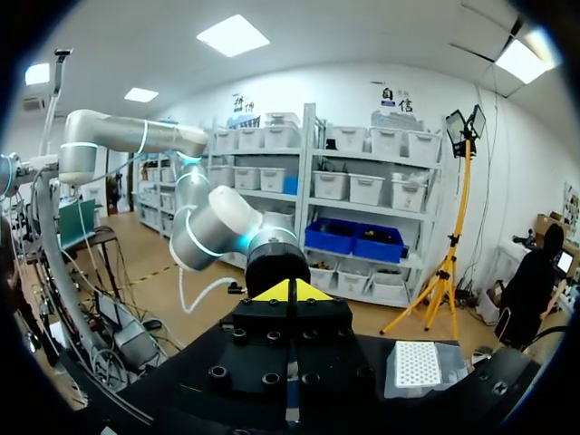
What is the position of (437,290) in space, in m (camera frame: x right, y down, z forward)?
(1.213, 0.667, 1.176)

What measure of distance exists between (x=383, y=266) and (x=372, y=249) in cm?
55.9

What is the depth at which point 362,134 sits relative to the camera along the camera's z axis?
1451mm

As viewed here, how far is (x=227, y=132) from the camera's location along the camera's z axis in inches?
74.81

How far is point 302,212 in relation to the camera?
5.465 feet

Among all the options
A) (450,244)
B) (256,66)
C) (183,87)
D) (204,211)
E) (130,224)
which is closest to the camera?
(204,211)

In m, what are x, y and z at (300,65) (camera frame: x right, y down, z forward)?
(0.087, -1.896, 1.962)

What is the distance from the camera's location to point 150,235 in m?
2.764

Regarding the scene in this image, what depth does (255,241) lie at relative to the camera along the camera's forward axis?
31.8 cm

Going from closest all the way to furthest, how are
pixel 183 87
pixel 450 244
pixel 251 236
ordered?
pixel 251 236
pixel 450 244
pixel 183 87

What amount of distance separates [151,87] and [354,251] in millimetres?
3952

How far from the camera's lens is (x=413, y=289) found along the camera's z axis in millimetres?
1430

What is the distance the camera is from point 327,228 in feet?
5.959

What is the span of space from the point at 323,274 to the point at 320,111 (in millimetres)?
1735

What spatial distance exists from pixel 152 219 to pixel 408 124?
426.3cm

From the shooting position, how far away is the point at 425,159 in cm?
121.7

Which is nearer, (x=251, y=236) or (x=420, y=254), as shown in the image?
(x=251, y=236)

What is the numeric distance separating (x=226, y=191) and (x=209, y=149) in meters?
2.085

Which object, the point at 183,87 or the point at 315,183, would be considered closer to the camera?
the point at 315,183

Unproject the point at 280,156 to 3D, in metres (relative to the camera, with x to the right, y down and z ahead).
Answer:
(-0.154, -0.640, 2.157)

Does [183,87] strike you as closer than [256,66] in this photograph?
No

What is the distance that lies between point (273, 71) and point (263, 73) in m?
0.161

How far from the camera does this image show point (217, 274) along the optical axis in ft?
6.496
